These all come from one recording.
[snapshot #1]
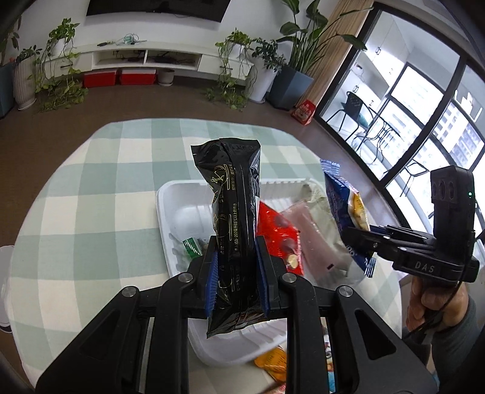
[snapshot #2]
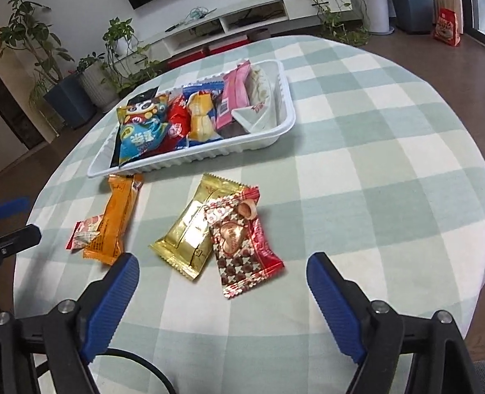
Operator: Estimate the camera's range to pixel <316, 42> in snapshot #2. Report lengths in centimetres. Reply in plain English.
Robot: About 40.6 cm.
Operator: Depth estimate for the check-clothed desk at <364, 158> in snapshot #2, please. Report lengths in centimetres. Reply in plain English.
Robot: Roughly 20.6 cm from the viewpoint.
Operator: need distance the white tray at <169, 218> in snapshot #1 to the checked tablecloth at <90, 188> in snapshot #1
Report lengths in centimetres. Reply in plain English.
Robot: Around 12.1 cm, point to point.
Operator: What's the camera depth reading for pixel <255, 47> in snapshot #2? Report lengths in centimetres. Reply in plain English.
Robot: 46.3 cm or so.
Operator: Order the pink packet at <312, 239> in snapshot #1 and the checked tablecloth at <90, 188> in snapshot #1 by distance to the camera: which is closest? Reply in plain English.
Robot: The checked tablecloth is closest.
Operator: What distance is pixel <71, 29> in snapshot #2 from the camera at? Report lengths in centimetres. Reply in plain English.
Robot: Estimated at 153.8 cm.
